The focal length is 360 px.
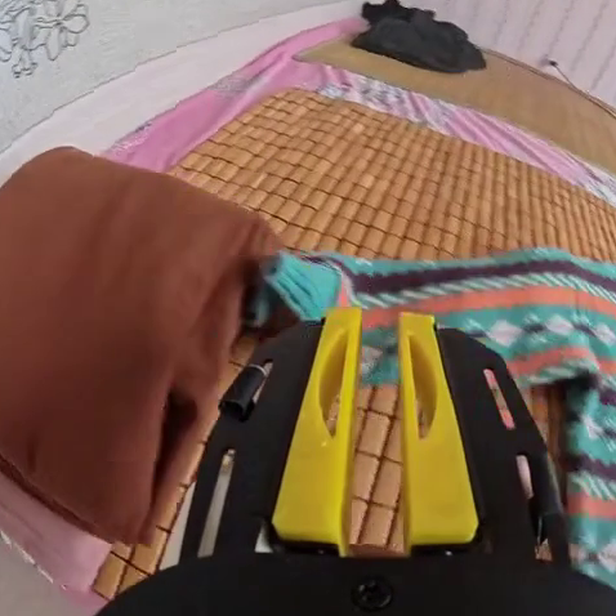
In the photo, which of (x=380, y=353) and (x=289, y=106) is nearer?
(x=380, y=353)

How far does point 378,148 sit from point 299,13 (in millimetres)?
649

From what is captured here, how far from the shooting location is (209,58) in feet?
2.256

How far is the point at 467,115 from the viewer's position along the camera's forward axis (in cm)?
72.9

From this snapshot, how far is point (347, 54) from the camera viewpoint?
90.1cm

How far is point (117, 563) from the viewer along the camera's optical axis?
9.13 inches

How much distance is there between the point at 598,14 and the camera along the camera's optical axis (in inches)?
33.78

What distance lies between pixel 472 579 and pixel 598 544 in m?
0.344

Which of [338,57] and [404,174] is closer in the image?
[404,174]

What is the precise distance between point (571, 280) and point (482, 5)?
4.914 feet

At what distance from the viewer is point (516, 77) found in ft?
3.297

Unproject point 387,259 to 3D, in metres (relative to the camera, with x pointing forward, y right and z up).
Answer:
(0.428, 0.095, 0.059)

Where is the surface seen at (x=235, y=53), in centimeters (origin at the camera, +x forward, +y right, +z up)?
(74.4, -20.2, 59.7)

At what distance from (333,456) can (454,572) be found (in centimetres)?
3.5

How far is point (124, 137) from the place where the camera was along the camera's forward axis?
607 millimetres

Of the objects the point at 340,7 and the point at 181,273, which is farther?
the point at 340,7

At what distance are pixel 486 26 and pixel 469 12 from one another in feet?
0.319

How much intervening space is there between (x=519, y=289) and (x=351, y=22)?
4.046ft

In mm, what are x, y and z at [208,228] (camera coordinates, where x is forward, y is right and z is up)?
(263, -75, 57)

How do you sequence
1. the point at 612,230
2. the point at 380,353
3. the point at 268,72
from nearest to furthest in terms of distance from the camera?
the point at 380,353 → the point at 612,230 → the point at 268,72

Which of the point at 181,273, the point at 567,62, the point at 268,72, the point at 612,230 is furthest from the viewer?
the point at 567,62

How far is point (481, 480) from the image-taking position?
6.3 centimetres

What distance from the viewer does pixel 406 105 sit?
0.724m
